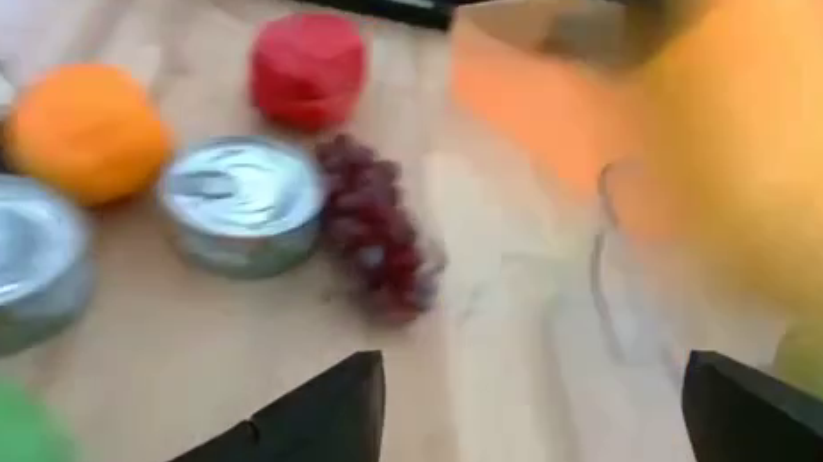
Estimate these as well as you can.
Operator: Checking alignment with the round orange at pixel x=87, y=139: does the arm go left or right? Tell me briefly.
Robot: left
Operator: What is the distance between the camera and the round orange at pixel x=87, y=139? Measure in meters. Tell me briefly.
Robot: It's about 0.287 m away.
